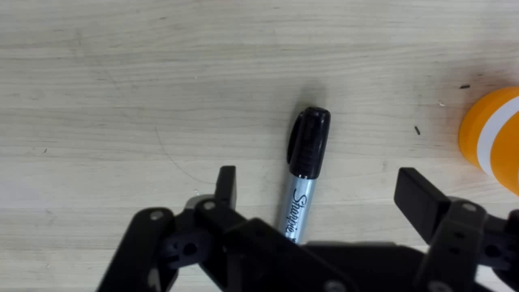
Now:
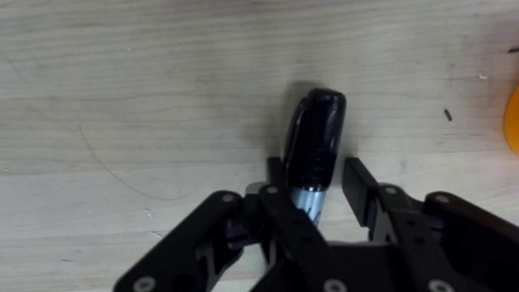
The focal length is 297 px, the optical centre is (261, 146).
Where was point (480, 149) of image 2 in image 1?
[441, 156]
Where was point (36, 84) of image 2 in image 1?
[130, 98]
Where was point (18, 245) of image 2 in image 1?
[101, 212]
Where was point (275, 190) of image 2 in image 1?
on the gripper
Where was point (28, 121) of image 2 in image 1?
[121, 123]
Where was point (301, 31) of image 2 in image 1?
[314, 69]
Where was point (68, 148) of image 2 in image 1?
[146, 143]
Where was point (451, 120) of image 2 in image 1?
[419, 134]
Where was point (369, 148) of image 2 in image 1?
[360, 152]
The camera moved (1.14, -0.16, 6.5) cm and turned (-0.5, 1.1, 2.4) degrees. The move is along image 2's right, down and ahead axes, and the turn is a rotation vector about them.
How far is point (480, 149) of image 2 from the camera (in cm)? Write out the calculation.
In image 1: (441, 156)
Lens distortion: small
Corrected for the turn = (441, 156) rotated by (0.5, -1.1, -2.4) degrees = (433, 146)
Shift in x = 433 − 480 = -47 px
Pixels from centre = 433 − 261 = 172 px
Depth = (focal length × move right − pixels from centre × move ahead) ÷ shift = (297 × 1.14 − 172 × 6.5) ÷ (-47) = (338.58 − 1118) ÷ (-47) = -779.42 ÷ (-47) = 16.6 cm
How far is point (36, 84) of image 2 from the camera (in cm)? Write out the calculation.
In image 1: (130, 98)
Lens distortion: small
Corrected for the turn = (130, 98) rotated by (0.5, -1.1, -2.4) degrees = (121, 101)
Shift in x = 121 − 36 = 85 px
Pixels from centre = 121 − 261 = -140 px
Depth = (focal length × move right − pixels from centre × move ahead) ÷ shift = (297 × 1.14 − (-140) × 6.5) ÷ 85 = (338.58 − (-910)) ÷ 85 = 1248.58 ÷ 85 = 14.7 cm
